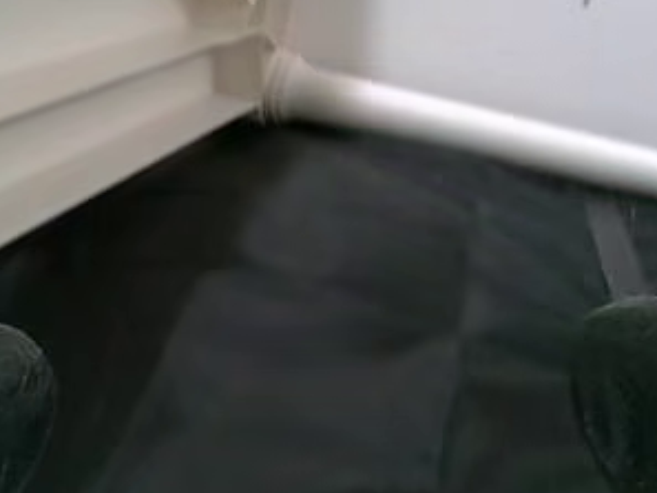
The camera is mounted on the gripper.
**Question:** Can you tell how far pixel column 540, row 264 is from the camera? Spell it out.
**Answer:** fifty-two centimetres

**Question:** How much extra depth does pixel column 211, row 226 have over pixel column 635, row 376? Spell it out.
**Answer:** thirty-nine centimetres

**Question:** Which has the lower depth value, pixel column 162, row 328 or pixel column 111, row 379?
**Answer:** pixel column 111, row 379

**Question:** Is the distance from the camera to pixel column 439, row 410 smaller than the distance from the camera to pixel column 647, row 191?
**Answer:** yes

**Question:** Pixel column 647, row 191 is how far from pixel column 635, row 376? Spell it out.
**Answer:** fifty-seven centimetres

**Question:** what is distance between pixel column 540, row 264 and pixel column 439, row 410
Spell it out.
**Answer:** twenty-one centimetres

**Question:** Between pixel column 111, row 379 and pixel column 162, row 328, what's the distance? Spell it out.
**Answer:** five centimetres

